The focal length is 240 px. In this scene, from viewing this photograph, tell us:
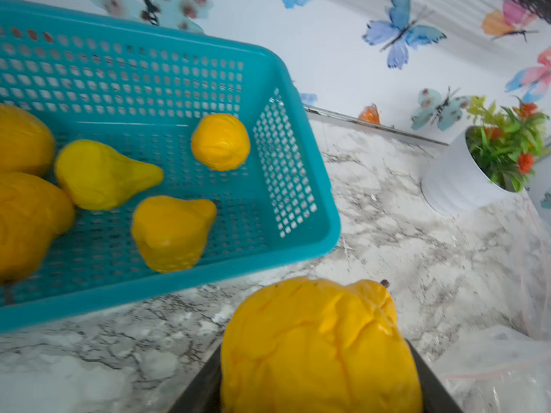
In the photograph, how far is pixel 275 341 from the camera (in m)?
0.06

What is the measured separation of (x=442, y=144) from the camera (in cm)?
54.4

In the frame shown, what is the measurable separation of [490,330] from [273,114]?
18.34 inches

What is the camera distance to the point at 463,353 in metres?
0.33

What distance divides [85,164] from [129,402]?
0.20 meters

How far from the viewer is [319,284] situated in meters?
0.07

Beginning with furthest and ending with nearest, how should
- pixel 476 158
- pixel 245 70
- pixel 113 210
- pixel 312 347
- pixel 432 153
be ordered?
pixel 432 153 → pixel 476 158 → pixel 245 70 → pixel 113 210 → pixel 312 347

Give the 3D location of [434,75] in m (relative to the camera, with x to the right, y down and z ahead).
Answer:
(0.305, -0.235, 0.438)

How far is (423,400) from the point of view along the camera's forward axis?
0.186 ft

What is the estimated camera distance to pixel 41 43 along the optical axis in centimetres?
26.5

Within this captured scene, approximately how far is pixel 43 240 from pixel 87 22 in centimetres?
19.3

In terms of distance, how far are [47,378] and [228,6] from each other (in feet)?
1.40

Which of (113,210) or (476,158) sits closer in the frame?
(113,210)

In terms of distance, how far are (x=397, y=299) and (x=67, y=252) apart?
0.40m

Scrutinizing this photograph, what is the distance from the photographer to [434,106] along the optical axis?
49.7 cm

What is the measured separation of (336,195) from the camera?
38.9 cm

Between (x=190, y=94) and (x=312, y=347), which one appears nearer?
(x=312, y=347)

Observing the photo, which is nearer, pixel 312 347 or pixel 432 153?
pixel 312 347

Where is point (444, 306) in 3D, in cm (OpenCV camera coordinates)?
(26.8, 14.7, 35.4)

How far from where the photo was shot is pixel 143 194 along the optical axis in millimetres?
306

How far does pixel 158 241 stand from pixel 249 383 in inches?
7.56

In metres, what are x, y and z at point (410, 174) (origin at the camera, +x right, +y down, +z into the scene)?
(0.272, -0.061, 0.464)

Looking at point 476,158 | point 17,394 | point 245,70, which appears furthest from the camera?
point 476,158
